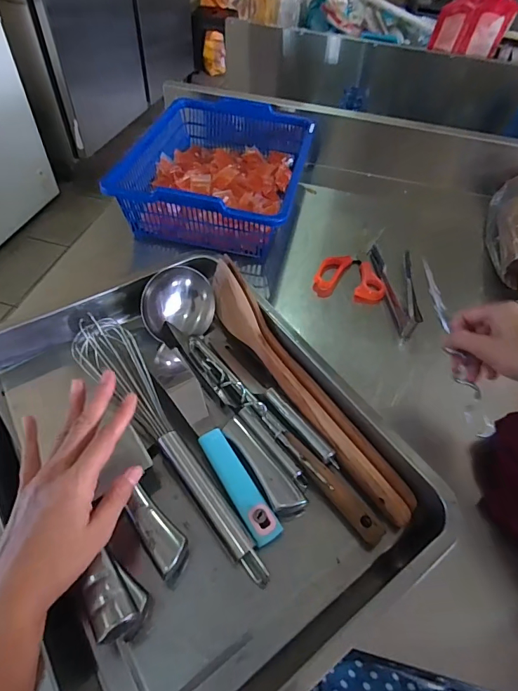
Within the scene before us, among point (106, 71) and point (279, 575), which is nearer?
point (279, 575)

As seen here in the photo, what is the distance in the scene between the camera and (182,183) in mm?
643

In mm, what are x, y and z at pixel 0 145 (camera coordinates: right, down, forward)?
(-1043, -805, 1640)

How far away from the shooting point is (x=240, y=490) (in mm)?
391

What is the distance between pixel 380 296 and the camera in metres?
0.583

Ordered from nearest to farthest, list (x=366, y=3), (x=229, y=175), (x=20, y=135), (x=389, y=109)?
(x=229, y=175) → (x=366, y=3) → (x=389, y=109) → (x=20, y=135)

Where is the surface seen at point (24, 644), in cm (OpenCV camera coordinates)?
(-15.2, 19.3, 26.3)

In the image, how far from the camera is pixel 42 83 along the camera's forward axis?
176.5cm

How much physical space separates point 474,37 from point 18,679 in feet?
4.510

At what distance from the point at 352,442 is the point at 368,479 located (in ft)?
0.125

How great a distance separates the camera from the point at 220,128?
0.785 metres

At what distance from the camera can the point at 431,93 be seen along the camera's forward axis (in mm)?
1258

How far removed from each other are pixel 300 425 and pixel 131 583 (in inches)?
8.30

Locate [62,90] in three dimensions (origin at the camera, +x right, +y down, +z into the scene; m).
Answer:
(-0.871, -1.129, 1.800)

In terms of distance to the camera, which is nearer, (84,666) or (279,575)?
(84,666)

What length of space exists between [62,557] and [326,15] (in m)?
1.346

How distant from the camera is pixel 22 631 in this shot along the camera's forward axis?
26.3 cm

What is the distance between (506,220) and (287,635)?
2.127 feet

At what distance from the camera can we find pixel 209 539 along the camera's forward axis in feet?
1.242

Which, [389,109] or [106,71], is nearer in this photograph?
[389,109]

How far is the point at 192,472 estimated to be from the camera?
0.392 metres

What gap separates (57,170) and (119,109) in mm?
470

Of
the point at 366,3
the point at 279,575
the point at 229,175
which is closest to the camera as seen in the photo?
the point at 279,575
